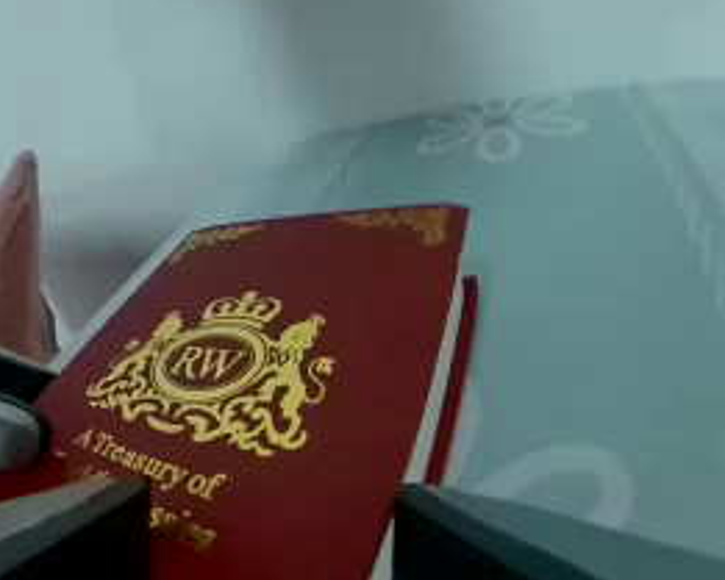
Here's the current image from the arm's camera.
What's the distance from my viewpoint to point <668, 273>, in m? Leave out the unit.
0.201
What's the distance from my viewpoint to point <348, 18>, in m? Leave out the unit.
0.408
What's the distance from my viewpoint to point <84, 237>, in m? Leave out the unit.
0.770
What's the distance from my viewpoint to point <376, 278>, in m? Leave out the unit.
0.169
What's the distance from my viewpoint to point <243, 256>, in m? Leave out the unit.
0.205
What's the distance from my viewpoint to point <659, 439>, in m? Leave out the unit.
0.145
